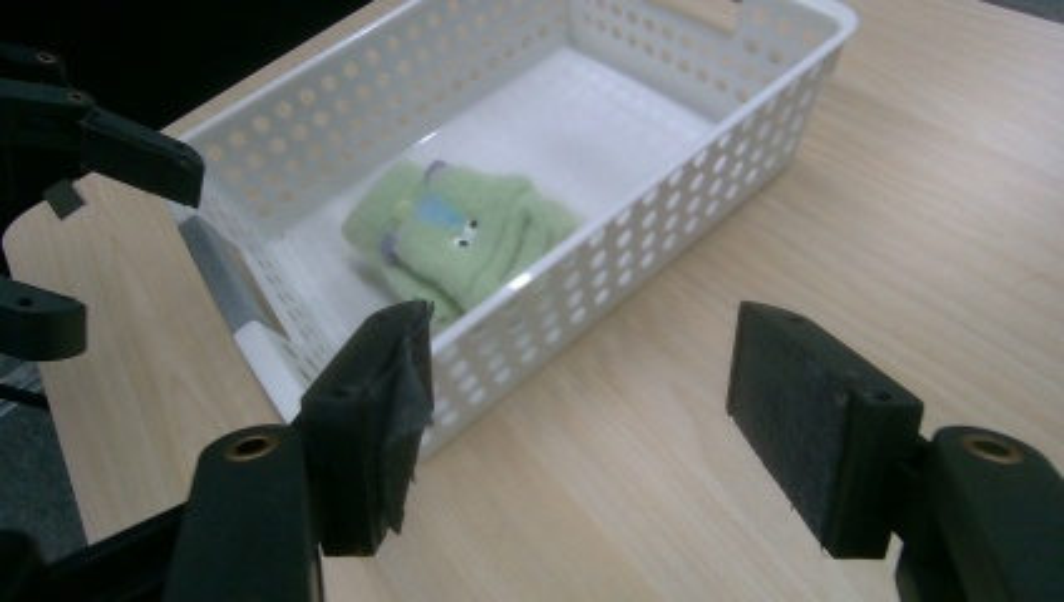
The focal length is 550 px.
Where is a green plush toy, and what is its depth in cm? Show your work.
Location: (447, 224)
Opposite edges: (393, 287), (505, 176)
Span in pixels = sqrt((505 - 393)**2 + (287 - 176)**2) = 158 px
Physical span ~ 8.0 cm
Distance from the camera = focal length * physical span / span in pixels = 550 * 8.0 / 158 = 27.8 cm
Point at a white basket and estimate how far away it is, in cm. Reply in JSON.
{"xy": [603, 96], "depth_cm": 36.6}
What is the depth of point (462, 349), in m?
0.207
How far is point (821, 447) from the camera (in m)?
0.073
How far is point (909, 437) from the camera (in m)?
0.067
